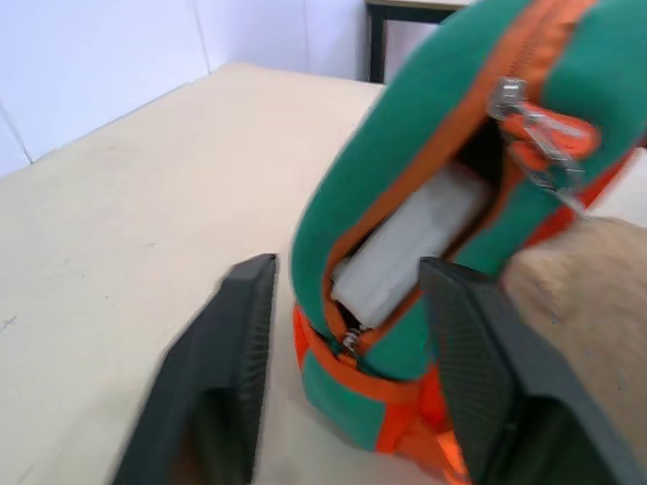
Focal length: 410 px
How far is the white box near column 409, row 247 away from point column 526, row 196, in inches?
Around 1.4 inches.

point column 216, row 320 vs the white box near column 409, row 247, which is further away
The white box near column 409, row 247 sits farther back.

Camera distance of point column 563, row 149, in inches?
It's 3.8 inches away.

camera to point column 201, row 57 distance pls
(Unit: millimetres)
685 millimetres from the camera.

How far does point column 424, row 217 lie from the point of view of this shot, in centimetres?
Close to 12.1 centimetres.

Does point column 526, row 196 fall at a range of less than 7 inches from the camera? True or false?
True.

